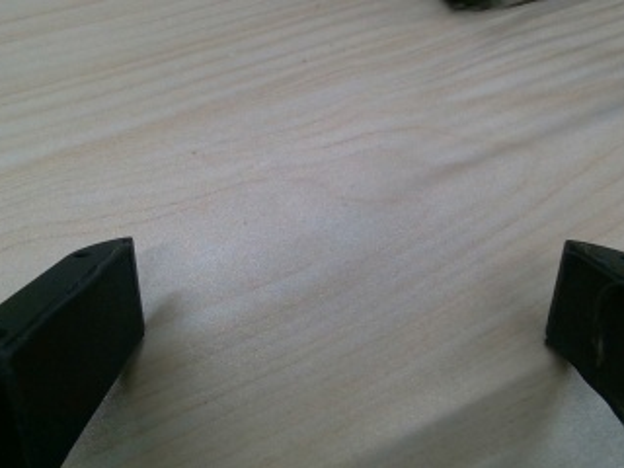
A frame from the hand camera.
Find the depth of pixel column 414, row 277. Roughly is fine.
4 inches
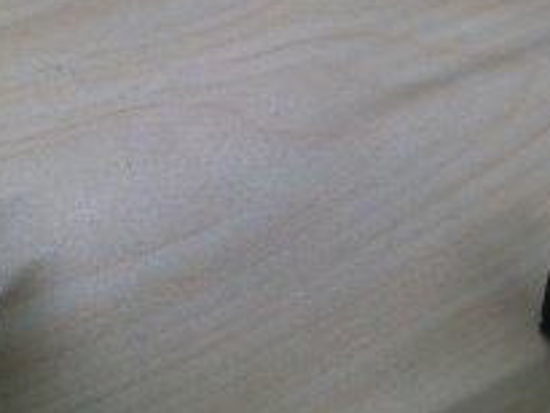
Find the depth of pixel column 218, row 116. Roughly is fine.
5 inches
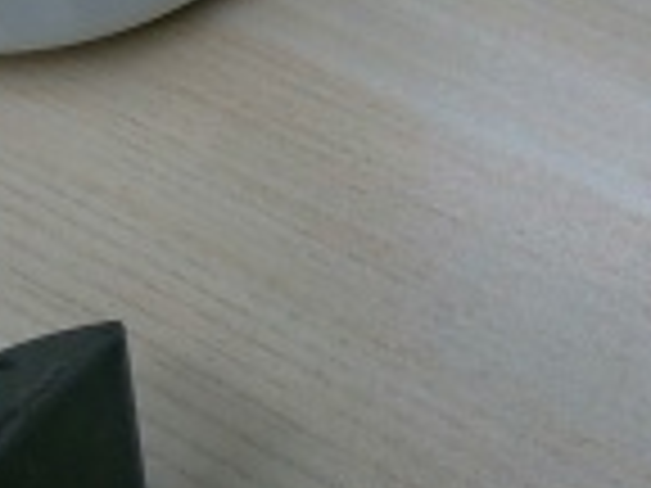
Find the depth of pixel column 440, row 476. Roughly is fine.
4 inches
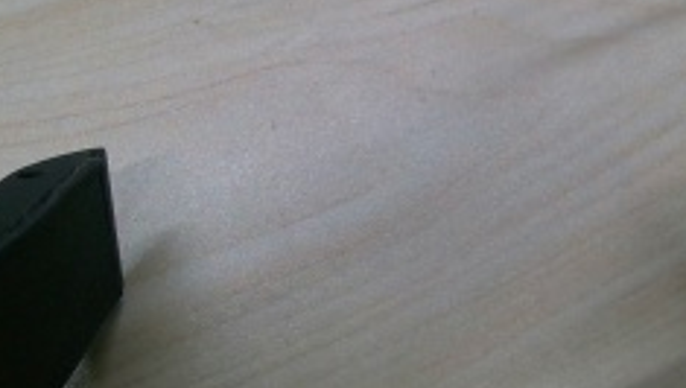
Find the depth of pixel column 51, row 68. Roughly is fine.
5 inches
